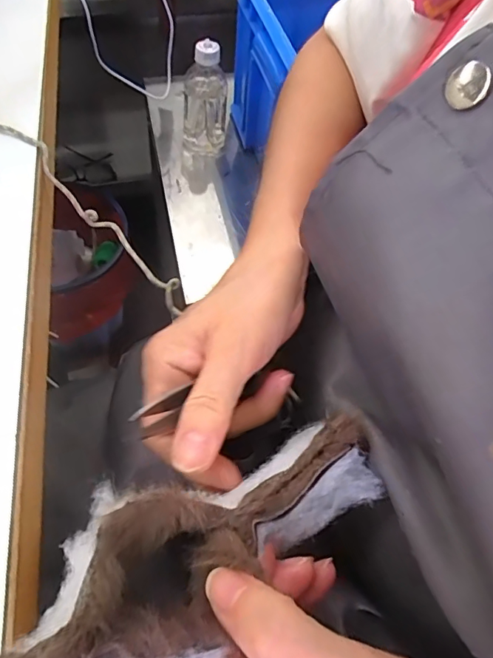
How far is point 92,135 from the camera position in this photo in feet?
3.458

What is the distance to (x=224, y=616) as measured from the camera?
0.166 metres

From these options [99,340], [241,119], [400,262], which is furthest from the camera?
[99,340]

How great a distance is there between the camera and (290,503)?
0.191 metres

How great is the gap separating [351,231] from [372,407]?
0.076m

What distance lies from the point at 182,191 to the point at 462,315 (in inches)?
21.69

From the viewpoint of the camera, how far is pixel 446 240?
0.157m

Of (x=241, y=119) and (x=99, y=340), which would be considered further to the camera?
(x=99, y=340)

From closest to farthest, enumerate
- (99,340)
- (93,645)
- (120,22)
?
(93,645), (99,340), (120,22)

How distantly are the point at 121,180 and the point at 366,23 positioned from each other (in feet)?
2.473

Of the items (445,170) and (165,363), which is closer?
(445,170)

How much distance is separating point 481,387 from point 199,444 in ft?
0.339

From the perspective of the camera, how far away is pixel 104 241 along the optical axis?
0.928 metres

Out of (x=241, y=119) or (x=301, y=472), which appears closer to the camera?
(x=301, y=472)

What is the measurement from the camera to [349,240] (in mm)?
186

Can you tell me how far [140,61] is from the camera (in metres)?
1.433

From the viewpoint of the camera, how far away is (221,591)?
17.1 cm

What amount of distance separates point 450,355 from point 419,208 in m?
0.051

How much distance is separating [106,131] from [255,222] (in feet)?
3.167

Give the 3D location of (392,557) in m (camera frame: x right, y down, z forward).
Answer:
(0.060, 0.094, 0.219)

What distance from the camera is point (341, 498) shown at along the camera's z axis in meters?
0.199

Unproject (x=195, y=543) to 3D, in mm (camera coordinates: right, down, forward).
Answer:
(-19, 75, 181)

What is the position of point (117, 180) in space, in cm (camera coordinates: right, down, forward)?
(-25.9, -30.1, 95.1)
